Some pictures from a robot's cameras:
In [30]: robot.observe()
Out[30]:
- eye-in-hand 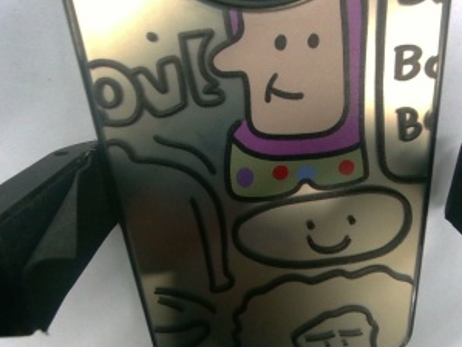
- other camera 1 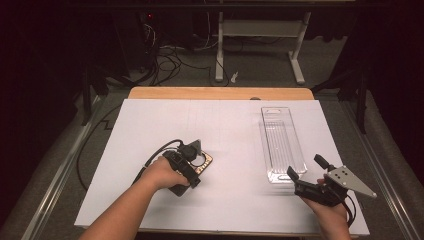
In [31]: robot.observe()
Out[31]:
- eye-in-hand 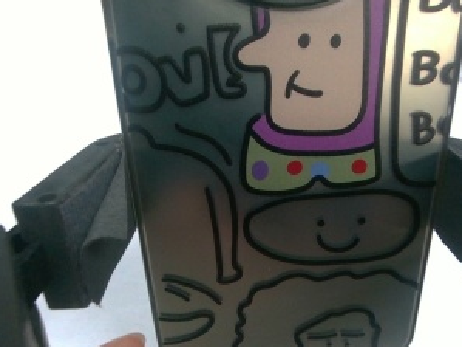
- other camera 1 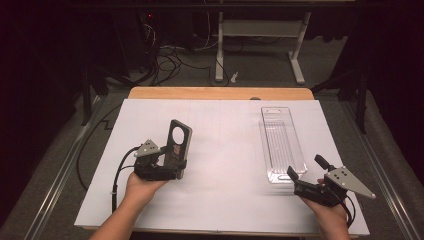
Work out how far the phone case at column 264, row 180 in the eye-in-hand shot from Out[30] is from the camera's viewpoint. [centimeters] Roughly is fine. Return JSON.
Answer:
{"estimate_cm": 7}
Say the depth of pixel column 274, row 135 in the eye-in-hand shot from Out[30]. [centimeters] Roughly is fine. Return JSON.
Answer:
{"estimate_cm": 7}
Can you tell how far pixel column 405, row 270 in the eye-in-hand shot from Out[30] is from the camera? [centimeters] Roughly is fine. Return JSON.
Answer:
{"estimate_cm": 8}
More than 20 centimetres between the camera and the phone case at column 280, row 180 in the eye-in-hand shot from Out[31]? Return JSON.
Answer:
{"estimate": false}
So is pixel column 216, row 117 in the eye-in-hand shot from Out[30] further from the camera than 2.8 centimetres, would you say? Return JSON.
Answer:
{"estimate": true}
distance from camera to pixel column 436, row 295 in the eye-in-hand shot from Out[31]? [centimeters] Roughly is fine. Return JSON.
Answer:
{"estimate_cm": 16}
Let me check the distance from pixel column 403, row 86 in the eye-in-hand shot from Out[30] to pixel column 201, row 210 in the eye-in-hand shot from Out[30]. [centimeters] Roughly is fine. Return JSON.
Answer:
{"estimate_cm": 5}
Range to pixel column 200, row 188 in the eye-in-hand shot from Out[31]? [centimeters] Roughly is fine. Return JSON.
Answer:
{"estimate_cm": 7}
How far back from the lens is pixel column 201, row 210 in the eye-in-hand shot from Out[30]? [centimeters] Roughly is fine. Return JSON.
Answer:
{"estimate_cm": 7}
